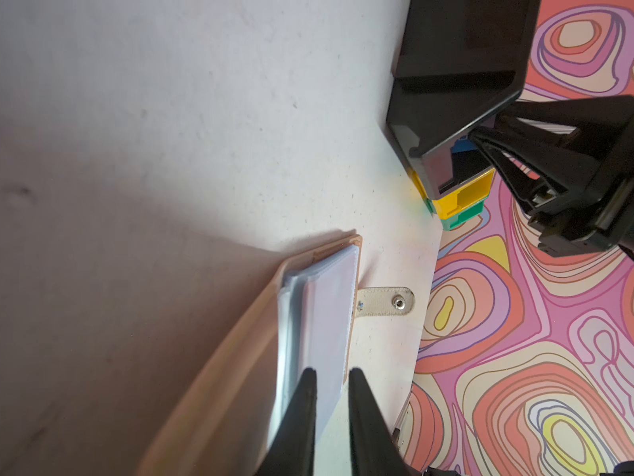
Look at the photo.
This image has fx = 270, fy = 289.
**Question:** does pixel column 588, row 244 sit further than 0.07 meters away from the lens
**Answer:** Yes

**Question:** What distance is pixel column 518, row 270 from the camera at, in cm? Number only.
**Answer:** 66.3

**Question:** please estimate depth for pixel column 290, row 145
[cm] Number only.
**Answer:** 9.5

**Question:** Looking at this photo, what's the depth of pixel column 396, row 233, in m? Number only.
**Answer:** 0.268

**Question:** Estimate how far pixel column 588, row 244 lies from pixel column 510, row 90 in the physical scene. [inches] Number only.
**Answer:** 4.3

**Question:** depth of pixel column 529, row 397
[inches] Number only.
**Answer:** 24.5

